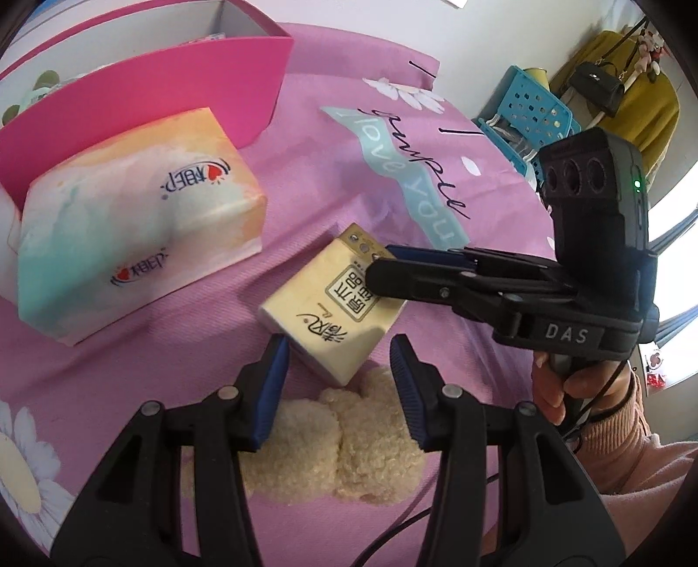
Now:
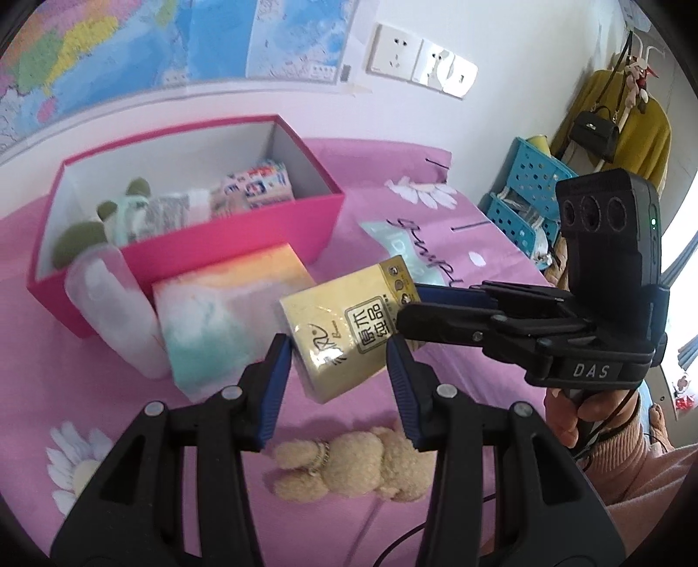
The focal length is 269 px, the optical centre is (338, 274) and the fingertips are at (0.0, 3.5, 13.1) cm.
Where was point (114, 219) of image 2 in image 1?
out of view
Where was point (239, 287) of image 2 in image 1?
[118, 160]
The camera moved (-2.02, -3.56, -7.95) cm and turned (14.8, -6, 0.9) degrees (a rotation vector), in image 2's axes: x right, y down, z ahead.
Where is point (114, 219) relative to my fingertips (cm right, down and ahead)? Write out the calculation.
Same point in image 1: out of view, so can't triangulate
Depth ≈ 17.1 cm
Right of the camera ≈ -19.7 cm
Down from the camera ≈ -4.9 cm
Offset = (right, down, depth) - fingertips = (-19.7, -4.9, 17.1) - (0.0, 3.5, 13.1) = (-19.7, -8.4, 4.0) cm
Between the fingers? no
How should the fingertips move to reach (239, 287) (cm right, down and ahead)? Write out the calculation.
Same point in image 1: (118, 160)
Lens distortion: too large to triangulate
Depth ≈ 18.3 cm
Right of the camera ≈ -7.1 cm
Down from the camera ≈ 0.9 cm
Offset = (right, down, depth) - fingertips = (-7.1, 0.9, 18.3) - (0.0, 3.5, 13.1) = (-7.1, -2.6, 5.2) cm
Between the fingers? no
